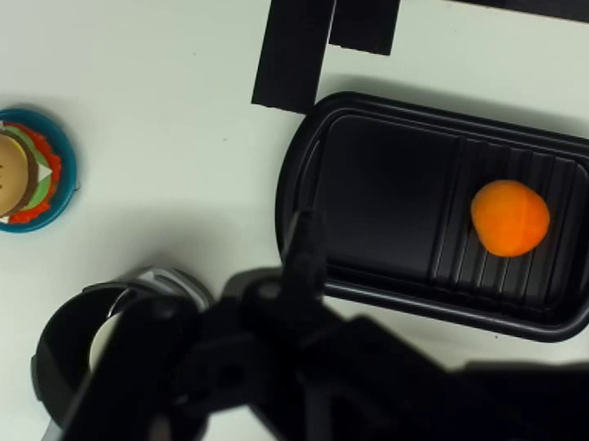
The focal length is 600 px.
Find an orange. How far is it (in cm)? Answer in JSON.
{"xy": [511, 217], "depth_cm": 43.5}
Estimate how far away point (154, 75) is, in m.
0.495
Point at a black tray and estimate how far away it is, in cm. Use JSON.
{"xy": [381, 201], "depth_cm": 48.0}
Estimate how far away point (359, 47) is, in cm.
48.6
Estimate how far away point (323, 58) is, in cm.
48.9
